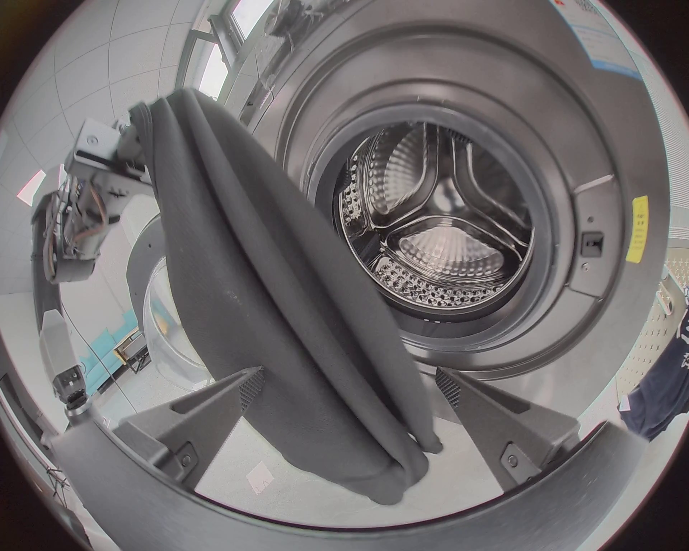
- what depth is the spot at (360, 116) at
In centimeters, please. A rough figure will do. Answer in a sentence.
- The camera sees the spot at (360, 116) at a depth of 15cm.
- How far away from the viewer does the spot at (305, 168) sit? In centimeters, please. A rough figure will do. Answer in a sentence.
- The camera is separated from the spot at (305, 168) by 23cm.
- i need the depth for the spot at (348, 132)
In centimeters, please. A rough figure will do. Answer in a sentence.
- The spot at (348, 132) sits 17cm from the camera.
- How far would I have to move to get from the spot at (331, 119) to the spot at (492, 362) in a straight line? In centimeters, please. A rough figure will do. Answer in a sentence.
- The distance separating the spot at (331, 119) and the spot at (492, 362) is roughly 37cm.
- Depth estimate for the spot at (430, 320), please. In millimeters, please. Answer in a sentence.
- In this image, the depth of the spot at (430, 320) is roughly 305mm.
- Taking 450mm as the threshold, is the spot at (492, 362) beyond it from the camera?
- no
